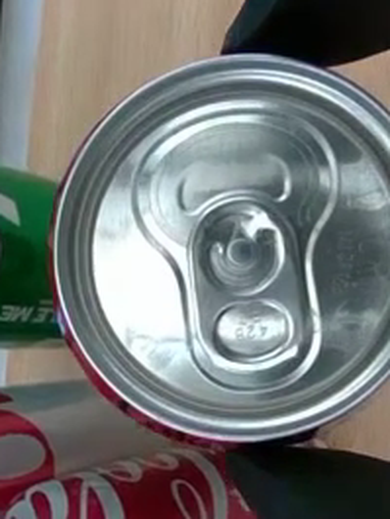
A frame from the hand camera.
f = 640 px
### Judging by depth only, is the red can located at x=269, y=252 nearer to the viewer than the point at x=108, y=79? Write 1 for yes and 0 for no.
1

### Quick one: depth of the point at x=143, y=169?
approx. 96 millimeters

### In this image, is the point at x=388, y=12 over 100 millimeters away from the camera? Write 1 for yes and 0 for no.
0

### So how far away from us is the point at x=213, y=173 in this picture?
approx. 95 millimeters

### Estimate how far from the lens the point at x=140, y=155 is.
approx. 96 millimeters

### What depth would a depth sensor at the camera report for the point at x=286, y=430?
approx. 89 millimeters

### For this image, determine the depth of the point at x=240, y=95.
approx. 97 millimeters

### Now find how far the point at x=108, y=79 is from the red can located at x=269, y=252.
approx. 197 millimeters

